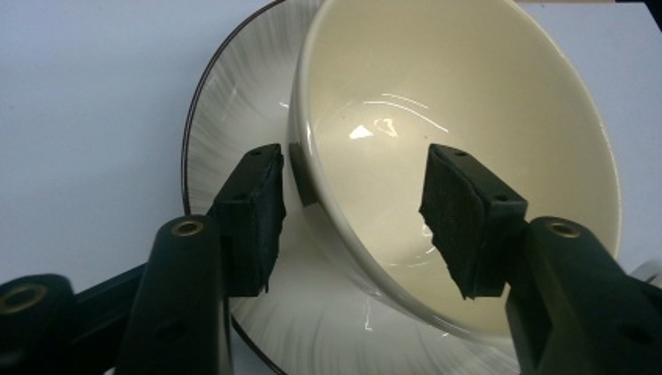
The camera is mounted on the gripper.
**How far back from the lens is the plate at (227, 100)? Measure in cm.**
About 12.6 cm from the camera.

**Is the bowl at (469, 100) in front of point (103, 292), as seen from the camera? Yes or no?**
no

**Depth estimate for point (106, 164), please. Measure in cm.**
The depth is 12.5 cm.

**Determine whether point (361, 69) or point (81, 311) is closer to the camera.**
Point (81, 311) is closer.

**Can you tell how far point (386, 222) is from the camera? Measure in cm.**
Close to 15.9 cm.

